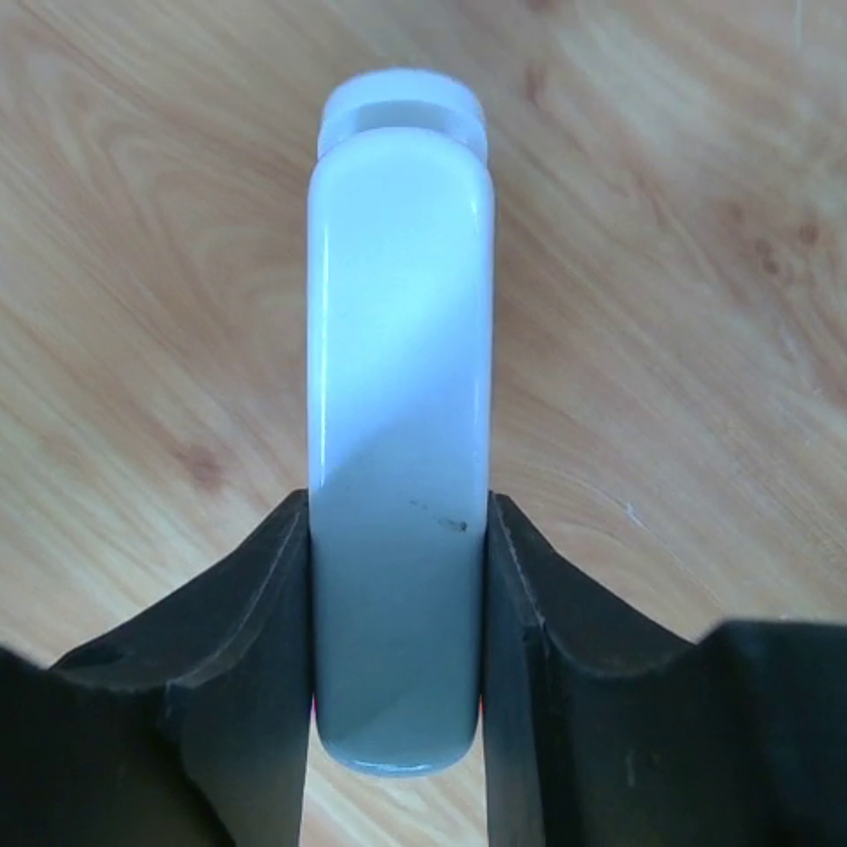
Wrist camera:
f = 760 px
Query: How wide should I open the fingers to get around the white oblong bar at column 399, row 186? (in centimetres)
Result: 2.7 cm
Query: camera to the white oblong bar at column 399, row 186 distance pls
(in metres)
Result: 0.109 m
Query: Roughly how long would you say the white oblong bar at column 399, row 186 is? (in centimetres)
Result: 11.5 cm
